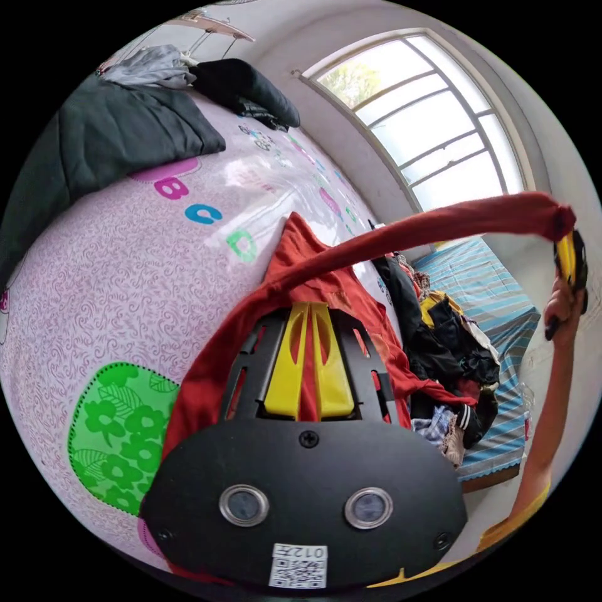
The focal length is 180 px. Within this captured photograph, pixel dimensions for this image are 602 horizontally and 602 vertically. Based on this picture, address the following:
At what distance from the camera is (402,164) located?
68.80 inches

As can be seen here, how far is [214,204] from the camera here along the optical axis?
23.5 cm

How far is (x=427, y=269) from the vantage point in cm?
212.7

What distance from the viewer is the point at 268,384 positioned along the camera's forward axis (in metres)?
0.071

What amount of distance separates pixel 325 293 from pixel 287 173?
47.3cm

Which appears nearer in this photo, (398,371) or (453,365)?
(398,371)

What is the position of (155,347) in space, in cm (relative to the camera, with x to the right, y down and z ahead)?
(-12.9, 3.6, 12.1)

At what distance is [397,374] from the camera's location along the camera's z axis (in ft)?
1.649

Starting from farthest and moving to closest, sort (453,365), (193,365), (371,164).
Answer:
(371,164)
(453,365)
(193,365)

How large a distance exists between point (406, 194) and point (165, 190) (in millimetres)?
2633

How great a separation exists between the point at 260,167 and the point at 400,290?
0.857 m

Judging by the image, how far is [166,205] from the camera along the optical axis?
17.6cm

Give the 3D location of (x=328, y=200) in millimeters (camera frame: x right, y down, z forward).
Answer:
(123, -486, 733)

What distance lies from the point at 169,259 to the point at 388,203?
8.626 feet

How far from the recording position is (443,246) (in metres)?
2.168

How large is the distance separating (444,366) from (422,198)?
255.4cm

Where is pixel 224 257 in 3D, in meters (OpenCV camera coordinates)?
(-0.100, -0.062, 0.208)

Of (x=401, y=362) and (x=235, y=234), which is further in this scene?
(x=401, y=362)

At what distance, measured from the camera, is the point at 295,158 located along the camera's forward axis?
2.196 ft

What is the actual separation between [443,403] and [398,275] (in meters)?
0.722

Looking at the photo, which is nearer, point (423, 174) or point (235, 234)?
point (235, 234)

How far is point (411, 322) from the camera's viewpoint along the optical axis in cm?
79.3

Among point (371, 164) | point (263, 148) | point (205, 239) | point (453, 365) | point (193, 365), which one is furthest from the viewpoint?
point (371, 164)
